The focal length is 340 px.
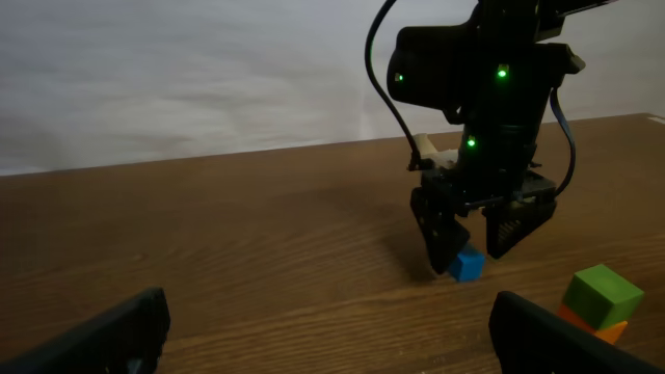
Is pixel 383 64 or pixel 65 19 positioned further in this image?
pixel 383 64

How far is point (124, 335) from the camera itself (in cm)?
8.0

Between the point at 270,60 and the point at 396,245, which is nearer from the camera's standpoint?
the point at 396,245

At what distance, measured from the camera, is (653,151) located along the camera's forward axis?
25.76 inches

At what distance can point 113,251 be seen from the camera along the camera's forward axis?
1.267 ft

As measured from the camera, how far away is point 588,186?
53.2 cm

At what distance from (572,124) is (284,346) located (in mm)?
840

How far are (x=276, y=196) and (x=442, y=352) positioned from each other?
0.986ft

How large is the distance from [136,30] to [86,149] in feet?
0.712

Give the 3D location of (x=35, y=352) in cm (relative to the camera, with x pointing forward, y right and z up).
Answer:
(6.3, -5.5, -3.1)

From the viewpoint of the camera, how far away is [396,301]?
0.328 m

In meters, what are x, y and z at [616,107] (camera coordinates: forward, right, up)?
(0.818, 0.712, 0.197)

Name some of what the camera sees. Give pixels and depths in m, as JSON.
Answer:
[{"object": "green cube", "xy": [603, 294], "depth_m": 0.218}, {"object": "pale wall", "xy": [188, 74], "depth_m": 0.548}, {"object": "blue cube", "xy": [468, 264], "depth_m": 0.342}]

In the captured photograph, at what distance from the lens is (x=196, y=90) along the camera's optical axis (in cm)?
56.3

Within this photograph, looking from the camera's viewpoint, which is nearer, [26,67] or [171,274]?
[171,274]

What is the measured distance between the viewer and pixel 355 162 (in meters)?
0.596

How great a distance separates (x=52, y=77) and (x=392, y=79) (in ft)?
1.692

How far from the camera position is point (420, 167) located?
14.21 inches
